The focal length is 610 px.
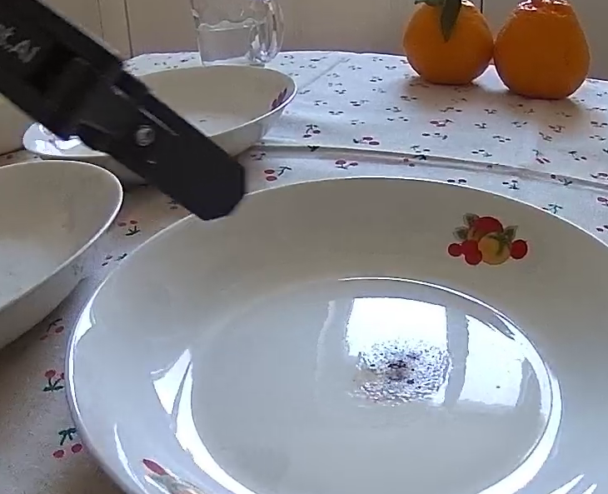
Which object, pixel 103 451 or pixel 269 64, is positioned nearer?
pixel 103 451

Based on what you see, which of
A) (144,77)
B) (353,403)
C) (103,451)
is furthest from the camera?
(144,77)

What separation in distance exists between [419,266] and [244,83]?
0.260 metres

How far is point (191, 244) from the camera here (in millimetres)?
225

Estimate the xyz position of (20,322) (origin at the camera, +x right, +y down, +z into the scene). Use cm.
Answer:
(-10.3, 2.3, 20.8)

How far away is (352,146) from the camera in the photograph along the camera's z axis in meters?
0.388

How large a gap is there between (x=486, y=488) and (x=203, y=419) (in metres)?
0.078

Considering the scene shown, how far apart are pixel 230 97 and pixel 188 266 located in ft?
0.848

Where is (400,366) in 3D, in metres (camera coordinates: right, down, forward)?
(0.031, 0.038, 0.194)

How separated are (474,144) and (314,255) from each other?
0.634 ft

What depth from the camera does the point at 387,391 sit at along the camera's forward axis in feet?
0.603

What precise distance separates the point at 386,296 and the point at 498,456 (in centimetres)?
8.9

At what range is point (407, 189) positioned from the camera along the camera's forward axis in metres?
0.251

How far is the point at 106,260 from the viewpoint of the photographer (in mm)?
281

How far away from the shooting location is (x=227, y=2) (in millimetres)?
540

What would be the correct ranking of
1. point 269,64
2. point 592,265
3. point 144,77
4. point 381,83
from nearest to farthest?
point 592,265 → point 144,77 → point 381,83 → point 269,64

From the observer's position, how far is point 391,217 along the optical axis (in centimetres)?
24.9

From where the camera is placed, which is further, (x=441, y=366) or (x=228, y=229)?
(x=228, y=229)

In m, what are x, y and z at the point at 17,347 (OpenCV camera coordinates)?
(-0.114, 0.035, 0.227)

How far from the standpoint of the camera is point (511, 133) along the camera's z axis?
1.332 ft

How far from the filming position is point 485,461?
145mm

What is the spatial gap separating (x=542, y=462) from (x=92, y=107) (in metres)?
0.135

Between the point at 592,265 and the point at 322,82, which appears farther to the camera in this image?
the point at 322,82
